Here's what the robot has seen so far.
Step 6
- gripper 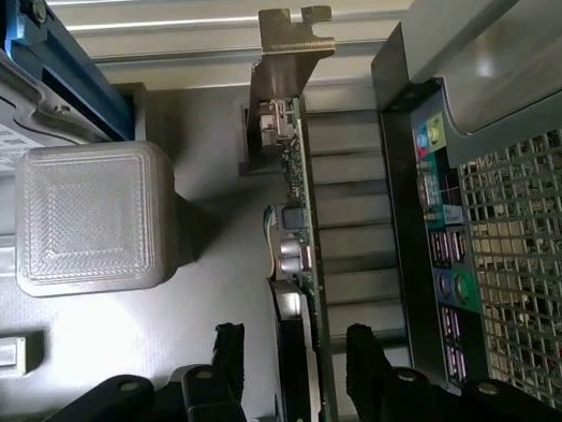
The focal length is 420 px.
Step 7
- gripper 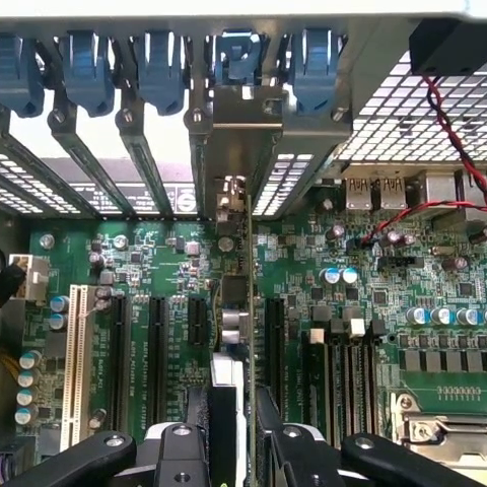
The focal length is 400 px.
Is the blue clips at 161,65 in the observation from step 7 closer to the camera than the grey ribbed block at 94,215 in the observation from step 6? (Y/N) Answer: N
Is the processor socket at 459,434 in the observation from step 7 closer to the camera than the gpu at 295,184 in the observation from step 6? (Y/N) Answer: N
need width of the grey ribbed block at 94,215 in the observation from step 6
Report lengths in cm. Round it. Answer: 3 cm
